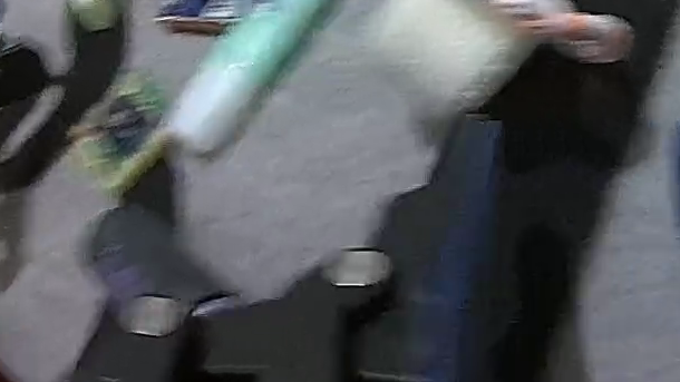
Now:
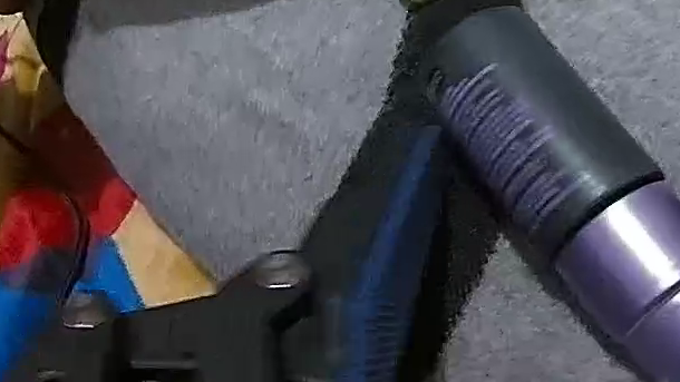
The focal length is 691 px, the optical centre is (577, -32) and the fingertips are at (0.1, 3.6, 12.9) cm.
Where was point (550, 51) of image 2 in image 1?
[170, 220]
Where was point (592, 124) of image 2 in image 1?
[167, 268]
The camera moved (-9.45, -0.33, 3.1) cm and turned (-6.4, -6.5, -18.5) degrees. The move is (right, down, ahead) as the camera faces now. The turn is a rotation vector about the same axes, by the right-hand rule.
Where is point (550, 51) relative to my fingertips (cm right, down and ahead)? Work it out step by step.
In image 1: (170, 220)
Lens distortion: too large to triangulate
Depth by eye ~ 12.2 cm
Right of the camera = (x - centre x) * depth / focal length = (550 - 577) * 12.2 / 691 = -0.5 cm
Down from the camera = (y - centre y) * depth / focal length = (51 - (-32)) * 12.2 / 691 = 1.5 cm
From the fingertips = (right, down, depth) - fingertips = (-0.5, 1.5, 12.2) - (0.1, 3.6, 12.9) = (-0.6, -2.1, -0.7) cm
If I closed now, would that point be between the fingertips? no
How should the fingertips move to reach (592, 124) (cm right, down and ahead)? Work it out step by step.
In image 1: (167, 268)
Lens distortion: too large to triangulate
Depth by eye ~ 11.0 cm
Right of the camera = (x - centre x) * depth / focal length = (592 - 577) * 11.0 / 691 = 0.2 cm
Down from the camera = (y - centre y) * depth / focal length = (124 - (-32)) * 11.0 / 691 = 2.5 cm
From the fingertips = (right, down, depth) - fingertips = (0.2, 2.5, 11.0) - (0.1, 3.6, 12.9) = (0.1, -1.1, -1.9) cm
If I closed now, would that point be between the fingertips? maybe
